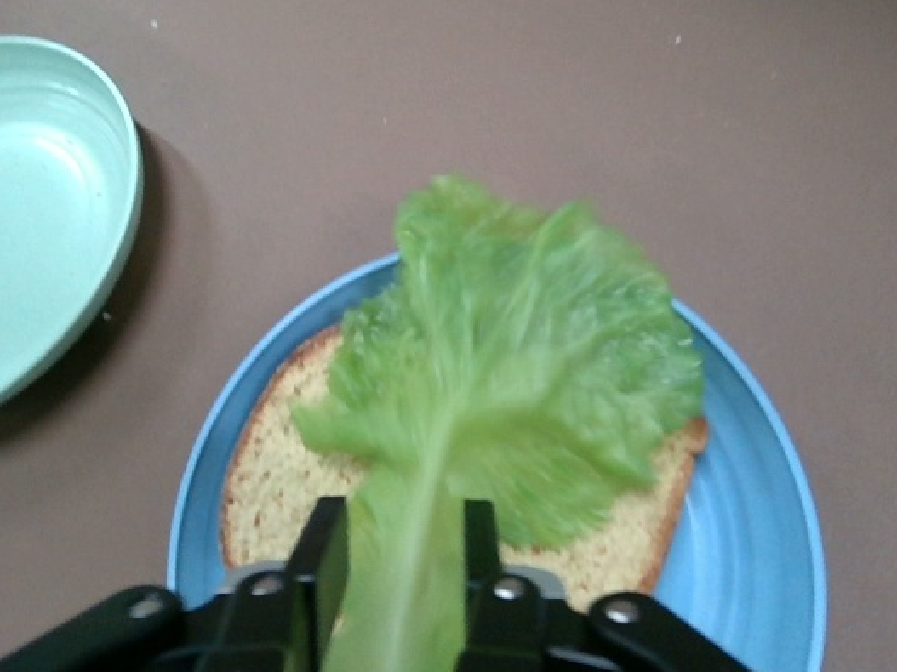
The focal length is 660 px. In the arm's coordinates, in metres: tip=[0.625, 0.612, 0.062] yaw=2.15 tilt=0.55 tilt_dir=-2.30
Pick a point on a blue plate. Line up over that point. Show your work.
Blue plate: at (753, 470)
Where the gripper would land: (412, 542)
Gap right in the picture ≈ 0.097 m
Gap up in the picture ≈ 0.020 m
Picture right, in the arm's axes = (cos(yaw), sin(yaw)) = (cos(2.15), sin(2.15)) = (-0.547, 0.837)
Picture up, in the arm's axes = (-sin(yaw), cos(yaw)) = (-0.837, -0.547)
Move = gap right × picture right + gap up × picture up = 0.097 × (-0.547, 0.837) + 0.020 × (-0.837, -0.547) = (-0.070, 0.070) m
New position = tip + move = (0.625, 0.612) + (-0.070, 0.070) = (0.555, 0.682) m
Distance to move = √((-0.070)² + 0.070²) = 0.099 m
Lined up before the move (within 0.02 m)? 0.099 ≥ 0.02, so no
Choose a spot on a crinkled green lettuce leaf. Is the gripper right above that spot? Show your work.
Crinkled green lettuce leaf: at (514, 351)
Where the gripper would land: (412, 542)
Gap right in the picture ≈ 0.029 m
Gap up in the picture ≈ 0.054 m
Picture right, in the arm's axes = (cos(yaw), sin(yaw)) = (cos(2.15), sin(2.15)) = (-0.547, 0.837)
Picture up, in the arm's axes = (-sin(yaw), cos(yaw)) = (-0.837, -0.547)
Move = gap right × picture right + gap up × picture up = 0.029 × (-0.547, 0.837) + 0.054 × (-0.837, -0.547) = (-0.061, -0.005) m
New position = tip + move = (0.625, 0.612) + (-0.061, -0.005) = (0.564, 0.607) m
Distance to move = √((-0.061)² + (-0.005)²) = 0.061 m
Lined up (within 0.02 m)? 0.061 ≥ 0.02, so no
